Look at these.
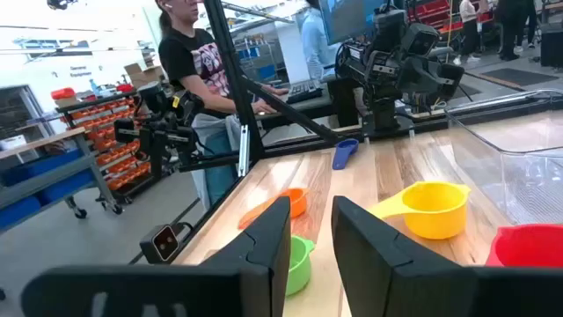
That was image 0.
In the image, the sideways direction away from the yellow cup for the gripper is left.
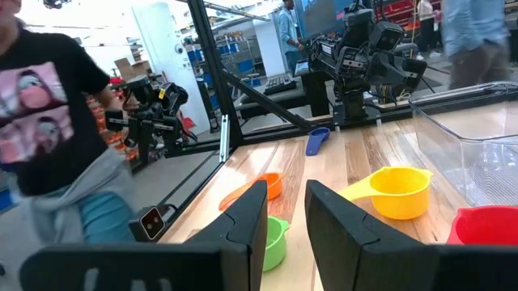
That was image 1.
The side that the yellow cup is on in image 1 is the right.
